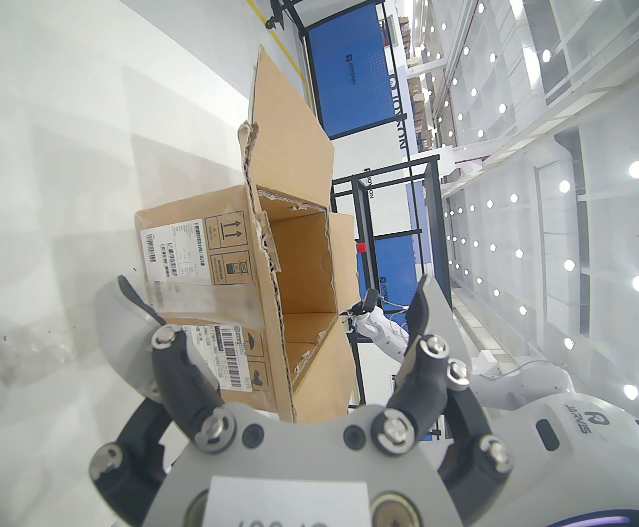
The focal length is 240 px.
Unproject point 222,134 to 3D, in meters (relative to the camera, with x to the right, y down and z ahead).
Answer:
(-0.155, -0.250, 0.441)

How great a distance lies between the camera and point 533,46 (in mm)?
3004

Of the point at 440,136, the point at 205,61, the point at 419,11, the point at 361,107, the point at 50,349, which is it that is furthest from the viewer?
the point at 440,136

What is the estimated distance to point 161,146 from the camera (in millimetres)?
318

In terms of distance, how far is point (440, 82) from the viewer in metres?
4.669

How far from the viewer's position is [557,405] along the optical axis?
0.380m

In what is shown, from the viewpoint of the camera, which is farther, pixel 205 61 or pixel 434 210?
pixel 205 61

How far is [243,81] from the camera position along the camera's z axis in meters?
1.733

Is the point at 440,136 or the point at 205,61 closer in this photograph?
the point at 205,61

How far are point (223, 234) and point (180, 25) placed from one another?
1705 mm

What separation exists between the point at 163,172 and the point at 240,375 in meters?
0.282

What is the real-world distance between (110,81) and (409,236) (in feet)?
10.431

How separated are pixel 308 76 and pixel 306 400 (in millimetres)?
3929

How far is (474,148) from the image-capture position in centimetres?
410.2

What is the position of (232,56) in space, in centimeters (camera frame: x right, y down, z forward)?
(-51.7, -150.1, 161.5)

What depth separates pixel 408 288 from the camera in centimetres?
312.7

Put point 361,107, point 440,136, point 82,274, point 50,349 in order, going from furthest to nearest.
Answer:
1. point 440,136
2. point 361,107
3. point 82,274
4. point 50,349

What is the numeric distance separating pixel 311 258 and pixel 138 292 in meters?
0.312

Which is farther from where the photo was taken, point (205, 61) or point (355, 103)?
point (355, 103)

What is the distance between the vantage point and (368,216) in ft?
4.426

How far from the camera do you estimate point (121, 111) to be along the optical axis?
26.7cm

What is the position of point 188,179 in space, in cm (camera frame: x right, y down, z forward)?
(-17.8, -13.4, 35.9)

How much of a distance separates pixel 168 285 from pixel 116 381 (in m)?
0.111
